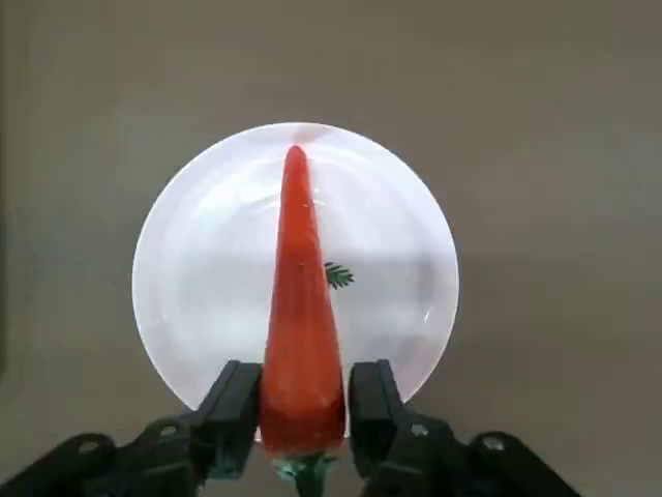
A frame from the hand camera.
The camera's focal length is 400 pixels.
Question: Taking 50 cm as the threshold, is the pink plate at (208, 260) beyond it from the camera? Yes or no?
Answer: no

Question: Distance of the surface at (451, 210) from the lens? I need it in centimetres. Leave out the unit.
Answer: 25.1

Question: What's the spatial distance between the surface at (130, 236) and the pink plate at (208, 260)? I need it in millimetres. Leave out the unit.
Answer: 50

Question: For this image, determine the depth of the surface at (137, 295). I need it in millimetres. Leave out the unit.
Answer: 220

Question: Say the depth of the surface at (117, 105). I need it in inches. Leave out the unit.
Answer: 9.1

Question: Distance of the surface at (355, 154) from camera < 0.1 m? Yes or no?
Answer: no

